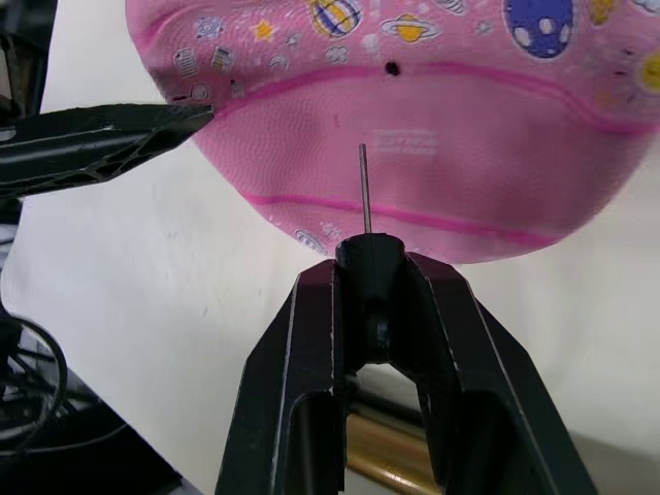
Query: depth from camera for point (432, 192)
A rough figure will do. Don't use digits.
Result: One hundred fifty-three millimetres
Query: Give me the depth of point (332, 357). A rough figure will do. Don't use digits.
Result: Sixty-four millimetres
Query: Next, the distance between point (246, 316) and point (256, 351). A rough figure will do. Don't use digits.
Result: Two hundred fifty-three millimetres
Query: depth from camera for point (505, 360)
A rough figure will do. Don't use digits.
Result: Sixty-four millimetres
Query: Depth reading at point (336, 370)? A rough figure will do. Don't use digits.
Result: Sixty-two millimetres
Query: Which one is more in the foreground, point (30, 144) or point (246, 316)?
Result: Point (30, 144)
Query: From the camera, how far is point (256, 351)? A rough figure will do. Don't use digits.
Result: Sixty-eight millimetres
